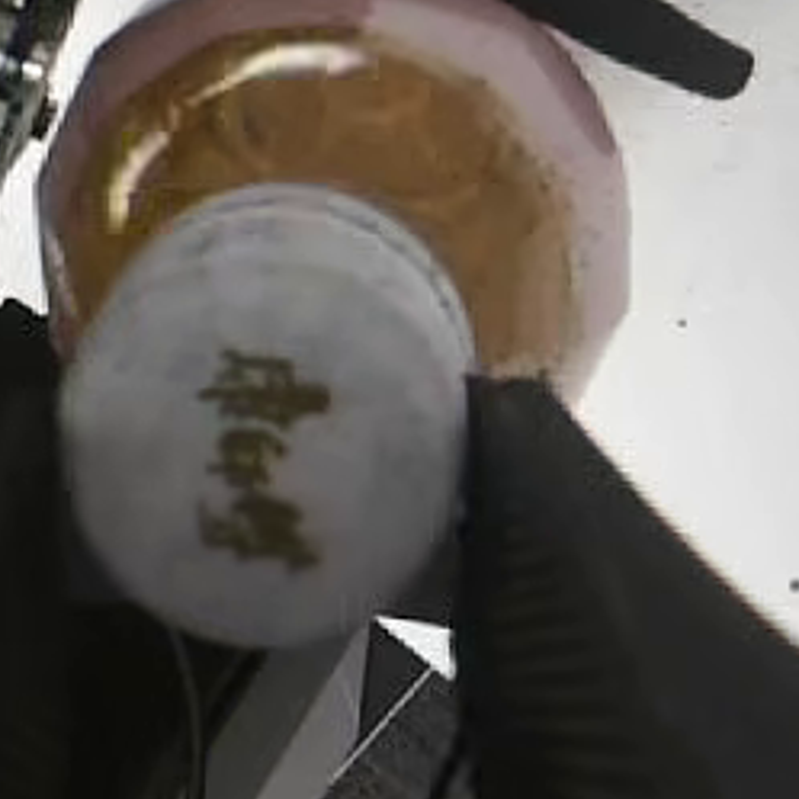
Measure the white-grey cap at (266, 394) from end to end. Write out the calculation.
True size ≈ 3.3 cm
Endpoints: (237, 644), (290, 188)
Size in the image = √((290 - 237)² + (644 - 188)²) = 459 px
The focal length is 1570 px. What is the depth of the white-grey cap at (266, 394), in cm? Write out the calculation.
Depth = focal length × true size / size in the image = 1570 × 3.3 / 459 = 11.3 cm
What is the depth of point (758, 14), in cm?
31.2
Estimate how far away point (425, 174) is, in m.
0.146
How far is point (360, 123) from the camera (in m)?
0.146
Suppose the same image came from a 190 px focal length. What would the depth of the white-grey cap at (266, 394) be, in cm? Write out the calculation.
Depth = focal length × true size / size in the image = 190 × 3.3 / 459 = 1.4 cm
